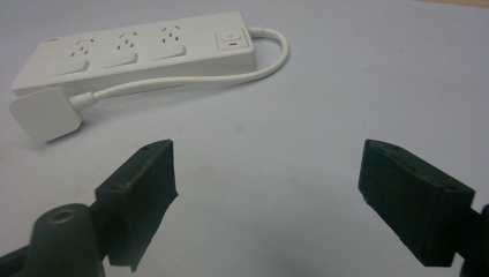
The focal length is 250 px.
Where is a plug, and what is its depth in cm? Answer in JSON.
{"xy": [45, 111], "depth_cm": 18.9}
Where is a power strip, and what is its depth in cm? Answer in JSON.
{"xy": [85, 68], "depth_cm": 22.3}
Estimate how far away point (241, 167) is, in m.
0.174
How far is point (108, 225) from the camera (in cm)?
6.5
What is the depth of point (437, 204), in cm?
6.5
